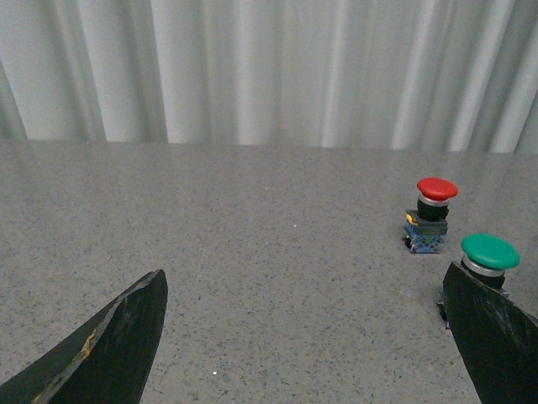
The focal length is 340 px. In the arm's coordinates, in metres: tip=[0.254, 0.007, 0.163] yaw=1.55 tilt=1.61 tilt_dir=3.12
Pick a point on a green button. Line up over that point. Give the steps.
Green button: at (487, 252)
Going straight down, the gripper lands: below the picture
Error right in the picture ≈ 0.155 m
Error up in the picture ≈ 0.121 m
Picture right, in the arm's axes = (cos(yaw), sin(yaw)) = (cos(1.55), sin(1.55)) = (0.021, 1.000)
Picture up, in the arm's axes = (-sin(yaw), cos(yaw)) = (-1.000, 0.021)
Move = error right × picture right + error up × picture up = 0.155 × (0.021, 1.000) + 0.121 × (-1.000, 0.021) = (-0.118, 0.158) m
Goal = tip + move = (0.254, 0.007) + (-0.118, 0.158) = (0.136, 0.165) m
Length of the move = √((-0.118)² + 0.158²) = 0.197 m
Lined up before moving (within 0.02 m)? 0.197 ≥ 0.02, so no
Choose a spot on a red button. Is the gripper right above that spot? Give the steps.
Red button: at (430, 215)
Going straight down, the gripper lands: below the picture
Error right in the picture ≈ 0.160 m
Error up in the picture ≈ 0.220 m
Picture right, in the arm's axes = (cos(yaw), sin(yaw)) = (cos(1.55), sin(1.55)) = (0.021, 1.000)
Picture up, in the arm's axes = (-sin(yaw), cos(yaw)) = (-1.000, 0.021)
Move = error right × picture right + error up × picture up = 0.160 × (0.021, 1.000) + 0.220 × (-1.000, 0.021) = (-0.217, 0.165) m
Goal = tip + move = (0.254, 0.007) + (-0.217, 0.165) = (0.037, 0.172) m
Length of the move = √((-0.217)² + 0.165²) = 0.273 m
Lined up (within 0.02 m)? 0.273 ≥ 0.02, so no
